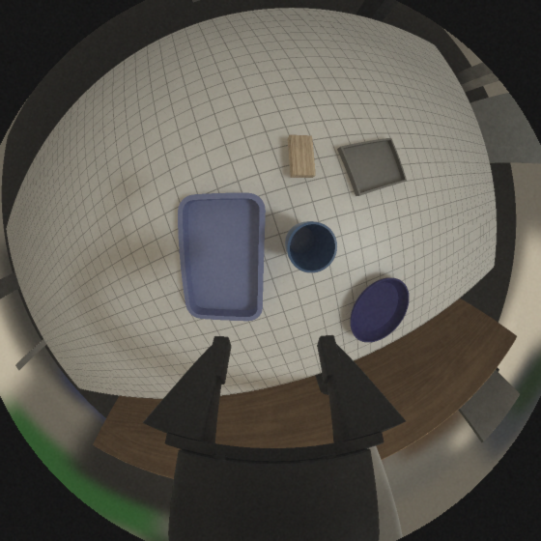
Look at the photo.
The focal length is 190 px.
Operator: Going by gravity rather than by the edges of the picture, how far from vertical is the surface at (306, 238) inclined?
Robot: 90 deg
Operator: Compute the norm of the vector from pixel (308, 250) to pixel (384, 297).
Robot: 18 centimetres
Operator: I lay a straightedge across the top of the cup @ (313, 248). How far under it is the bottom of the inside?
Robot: 6 centimetres
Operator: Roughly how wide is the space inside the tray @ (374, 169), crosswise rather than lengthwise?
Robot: 7 centimetres
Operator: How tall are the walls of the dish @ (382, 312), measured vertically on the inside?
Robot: 2 centimetres
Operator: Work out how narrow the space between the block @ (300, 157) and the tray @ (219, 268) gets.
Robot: 5 centimetres
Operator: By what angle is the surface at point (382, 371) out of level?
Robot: 90 deg
